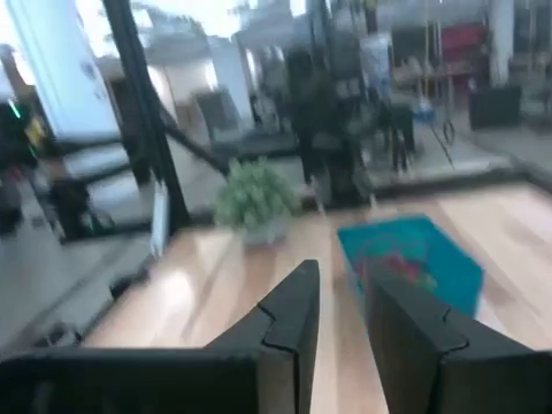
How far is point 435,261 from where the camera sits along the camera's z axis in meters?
0.472

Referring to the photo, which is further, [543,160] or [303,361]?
[543,160]

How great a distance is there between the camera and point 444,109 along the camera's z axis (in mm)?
4144

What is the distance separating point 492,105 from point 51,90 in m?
4.515

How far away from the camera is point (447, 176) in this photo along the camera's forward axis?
2.552 feet

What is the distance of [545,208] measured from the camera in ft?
1.929

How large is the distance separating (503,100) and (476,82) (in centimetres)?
38.9

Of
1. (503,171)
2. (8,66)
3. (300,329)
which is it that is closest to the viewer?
(300,329)

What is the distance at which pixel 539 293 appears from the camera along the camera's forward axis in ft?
1.305

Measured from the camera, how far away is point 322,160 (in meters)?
0.759

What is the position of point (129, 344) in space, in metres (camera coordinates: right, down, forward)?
(-0.178, 0.168, 0.471)

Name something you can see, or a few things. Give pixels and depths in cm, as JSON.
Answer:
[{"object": "bin", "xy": [421, 260], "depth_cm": 50.5}]

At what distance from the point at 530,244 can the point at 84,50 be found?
12.947ft

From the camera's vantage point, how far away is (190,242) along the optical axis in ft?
2.458

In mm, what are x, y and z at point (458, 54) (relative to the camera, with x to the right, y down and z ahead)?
(1986, -1661, 3920)

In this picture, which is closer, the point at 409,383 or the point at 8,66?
the point at 409,383

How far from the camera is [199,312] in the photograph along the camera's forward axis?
508 mm

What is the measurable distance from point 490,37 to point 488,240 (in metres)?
4.344
